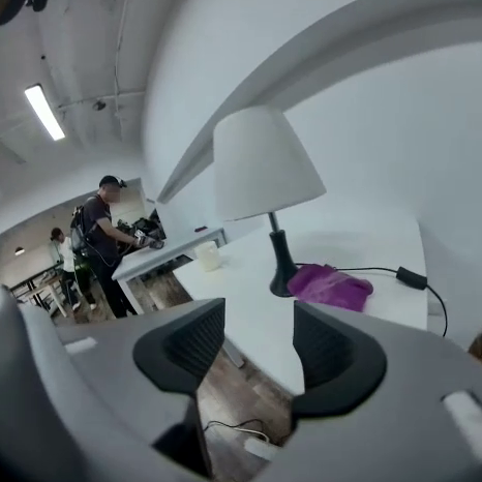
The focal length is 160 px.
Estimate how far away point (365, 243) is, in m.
0.41
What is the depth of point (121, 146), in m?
2.56
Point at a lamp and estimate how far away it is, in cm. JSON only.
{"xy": [265, 164], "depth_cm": 21.4}
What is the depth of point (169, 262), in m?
2.96
